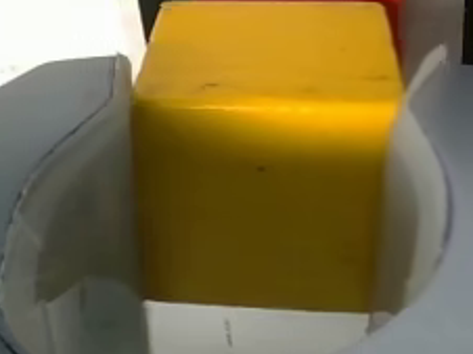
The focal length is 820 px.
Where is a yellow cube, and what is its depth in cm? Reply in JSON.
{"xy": [266, 99], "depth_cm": 11.4}
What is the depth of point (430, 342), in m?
0.065
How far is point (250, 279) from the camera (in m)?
0.125
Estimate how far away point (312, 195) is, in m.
0.116
